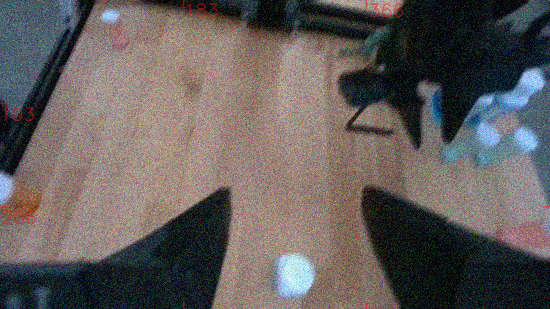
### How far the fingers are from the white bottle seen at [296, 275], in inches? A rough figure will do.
About 10 inches straight-line.

